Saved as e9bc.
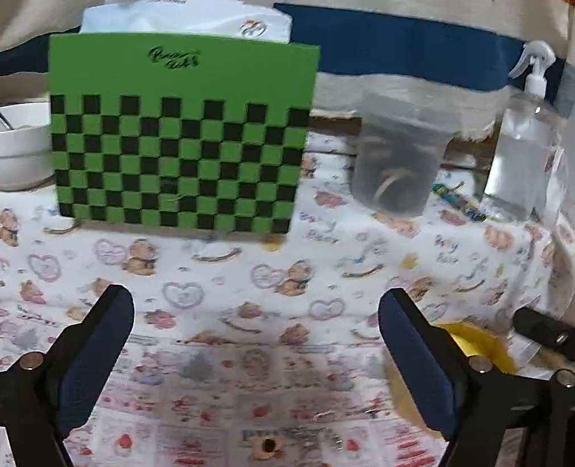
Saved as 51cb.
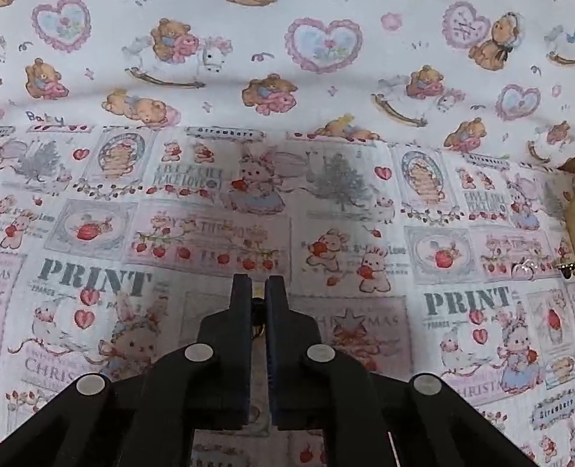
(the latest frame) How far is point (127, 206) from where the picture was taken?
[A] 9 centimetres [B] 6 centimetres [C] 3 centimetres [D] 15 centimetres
[D] 15 centimetres
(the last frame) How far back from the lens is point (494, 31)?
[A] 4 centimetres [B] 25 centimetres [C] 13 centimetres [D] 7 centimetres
[C] 13 centimetres
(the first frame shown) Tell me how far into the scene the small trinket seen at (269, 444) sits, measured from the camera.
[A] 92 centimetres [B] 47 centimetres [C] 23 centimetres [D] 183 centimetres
[C] 23 centimetres
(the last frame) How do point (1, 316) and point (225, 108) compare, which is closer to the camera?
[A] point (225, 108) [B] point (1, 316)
[B] point (1, 316)
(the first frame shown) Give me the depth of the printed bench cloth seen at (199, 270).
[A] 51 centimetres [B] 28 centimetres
[B] 28 centimetres
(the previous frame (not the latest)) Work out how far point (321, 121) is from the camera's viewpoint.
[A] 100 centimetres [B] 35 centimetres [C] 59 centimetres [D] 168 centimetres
[B] 35 centimetres
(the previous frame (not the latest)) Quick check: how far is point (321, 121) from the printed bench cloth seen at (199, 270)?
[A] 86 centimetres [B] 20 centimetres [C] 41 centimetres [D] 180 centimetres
[B] 20 centimetres
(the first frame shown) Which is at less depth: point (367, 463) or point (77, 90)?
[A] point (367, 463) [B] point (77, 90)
[B] point (77, 90)
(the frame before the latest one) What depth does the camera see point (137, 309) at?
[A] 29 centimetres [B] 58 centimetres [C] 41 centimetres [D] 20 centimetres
[A] 29 centimetres
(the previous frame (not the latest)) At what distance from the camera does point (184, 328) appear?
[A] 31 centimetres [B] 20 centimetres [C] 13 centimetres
[A] 31 centimetres
